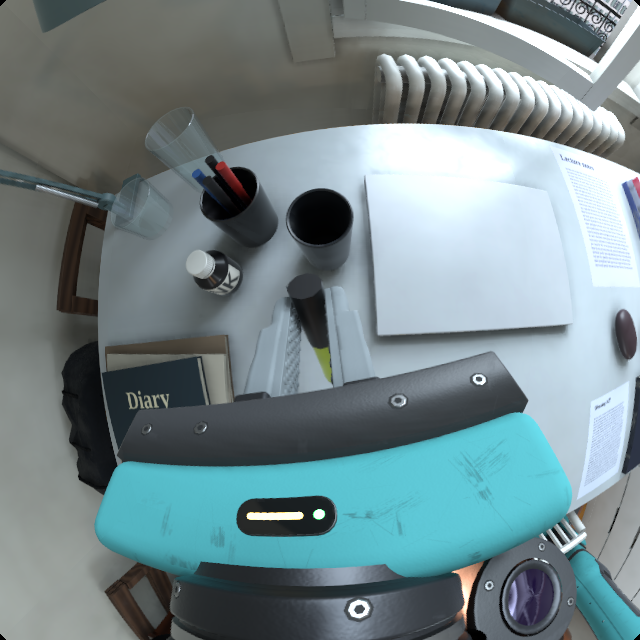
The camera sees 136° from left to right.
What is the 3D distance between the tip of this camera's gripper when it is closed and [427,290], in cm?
21.9

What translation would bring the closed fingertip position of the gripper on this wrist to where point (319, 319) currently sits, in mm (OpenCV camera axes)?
(4, 7, -8)

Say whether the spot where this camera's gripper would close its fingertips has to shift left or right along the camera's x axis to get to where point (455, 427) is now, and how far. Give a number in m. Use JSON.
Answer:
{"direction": "right", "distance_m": 0.032}

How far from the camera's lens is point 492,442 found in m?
0.041

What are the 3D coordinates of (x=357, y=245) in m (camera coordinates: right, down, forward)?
(0.050, -0.100, 0.350)

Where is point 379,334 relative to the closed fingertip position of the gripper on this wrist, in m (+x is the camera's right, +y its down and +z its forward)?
(0.076, 0.025, 0.170)

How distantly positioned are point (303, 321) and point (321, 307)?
0.014 meters

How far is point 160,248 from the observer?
387 millimetres

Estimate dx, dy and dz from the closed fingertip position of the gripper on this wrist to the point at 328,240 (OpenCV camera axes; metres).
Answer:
(0.016, -0.099, 0.199)

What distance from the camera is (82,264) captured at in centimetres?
70.3

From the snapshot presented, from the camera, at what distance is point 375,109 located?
20.60 inches

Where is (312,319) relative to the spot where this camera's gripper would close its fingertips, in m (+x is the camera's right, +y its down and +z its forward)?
(0.000, 0.007, -0.009)

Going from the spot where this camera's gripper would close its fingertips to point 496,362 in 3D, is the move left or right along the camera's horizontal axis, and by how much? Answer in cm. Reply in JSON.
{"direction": "right", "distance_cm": 4.9}

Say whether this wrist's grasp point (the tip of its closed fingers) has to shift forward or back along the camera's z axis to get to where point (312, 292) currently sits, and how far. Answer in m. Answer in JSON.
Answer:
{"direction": "back", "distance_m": 0.021}

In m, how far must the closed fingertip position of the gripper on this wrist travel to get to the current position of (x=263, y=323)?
0.216

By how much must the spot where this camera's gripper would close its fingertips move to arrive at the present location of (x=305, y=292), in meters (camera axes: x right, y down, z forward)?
(-0.003, -0.006, -0.020)

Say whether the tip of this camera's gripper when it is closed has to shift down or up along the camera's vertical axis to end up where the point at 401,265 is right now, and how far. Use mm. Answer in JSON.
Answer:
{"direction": "up", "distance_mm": 61}

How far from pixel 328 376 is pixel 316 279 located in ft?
0.303

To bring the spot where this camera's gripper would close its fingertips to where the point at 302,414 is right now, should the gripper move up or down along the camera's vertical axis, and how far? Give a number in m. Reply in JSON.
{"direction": "down", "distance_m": 0.030}
